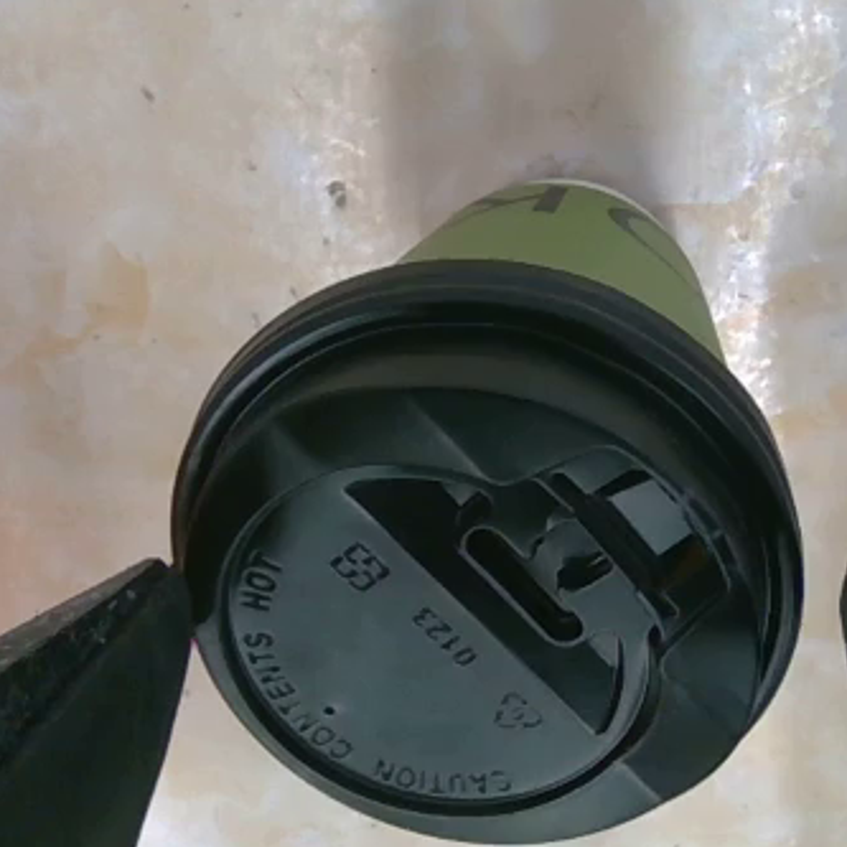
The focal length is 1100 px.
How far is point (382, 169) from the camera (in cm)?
24.1
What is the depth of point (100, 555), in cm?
29.0
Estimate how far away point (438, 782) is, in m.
0.144
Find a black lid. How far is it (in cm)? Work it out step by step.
Location: (487, 530)
Edges: (205, 623), (782, 474)
Size in the image = √((782 - 205)² + (623 - 474)²) = 596 px
Physical size ≈ 7.4 cm
Depth = focal length × physical size / size in the image = 1100 × 7.4 / 596 = 13.7 cm
